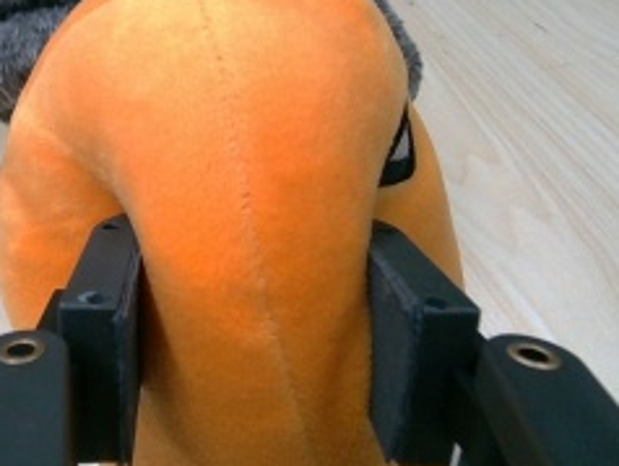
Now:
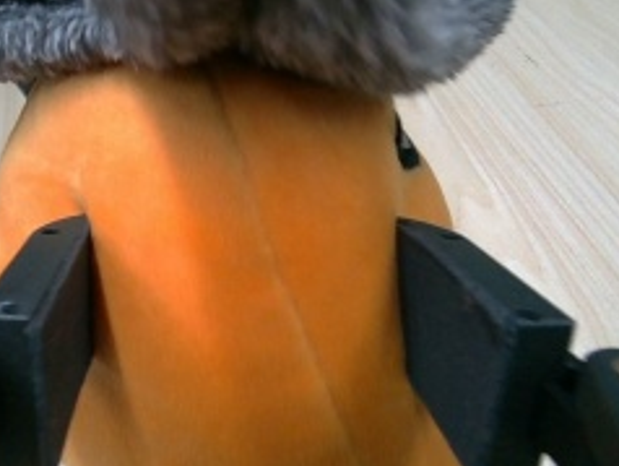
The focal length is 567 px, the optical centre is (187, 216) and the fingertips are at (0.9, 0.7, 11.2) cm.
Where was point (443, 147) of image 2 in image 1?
[449, 113]
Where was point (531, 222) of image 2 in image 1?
[539, 173]
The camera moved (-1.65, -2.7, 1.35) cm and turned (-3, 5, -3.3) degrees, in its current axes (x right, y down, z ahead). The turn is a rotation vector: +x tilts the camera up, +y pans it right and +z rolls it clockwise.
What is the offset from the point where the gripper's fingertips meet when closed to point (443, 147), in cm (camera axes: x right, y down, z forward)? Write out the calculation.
Same point in image 1: (449, 113)
Lens distortion: small
With the camera's turn undone = (449, 113) rotated by (3, -5, 3.3) degrees = (400, 100)
Disparity in y = 100 - 147 = -47 px
Pixels from centre = 100 - 216 = -116 px
Depth = (focal length * move down - pixels from centre * move ahead) / disparity = (567 * (-2.7) - (-116) * 1.35) / (-47) = (-1530.9 - (-156.6)) / (-47) = -1374.3 / (-47) = 29.2 cm
Right of the camera = (x - centre x) * depth / focal length = (443 - 187) * 29.2 / 567 = 13.2 cm
Down from the camera = (y - centre y) * depth / focal length = (147 - 216) * 29.2 / 567 = -3.6 cm
From the fingertips = (right, down, depth) - fingertips = (13.2, -3.6, 29.2) - (0.9, 0.7, 11.2) = (12.3, -4.3, 18.0) cm
Would closing now pinch that exact spot? no
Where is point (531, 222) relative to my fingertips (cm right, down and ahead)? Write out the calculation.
Same point in image 1: (539, 173)
Lens distortion: small
With the camera's turn undone = (539, 173) rotated by (3, -5, 3.3) degrees = (478, 164)
Disparity in y = 164 - 222 = -58 px
Pixels from centre = 164 - 216 = -52 px
Depth = (focal length * move down - pixels from centre * move ahead) / disparity = (567 * (-2.7) - (-52) * 1.35) / (-58) = (-1530.9 - (-70.2)) / (-58) = -1460.7 / (-58) = 25.2 cm
Right of the camera = (x - centre x) * depth / focal length = (531 - 187) * 25.2 / 567 = 15.3 cm
Down from the camera = (y - centre y) * depth / focal length = (222 - 216) * 25.2 / 567 = 0.3 cm
From the fingertips = (right, down, depth) - fingertips = (15.3, 0.3, 25.2) - (0.9, 0.7, 11.2) = (14.4, -0.4, 14.0) cm
Would closing now pinch that exact spot? no
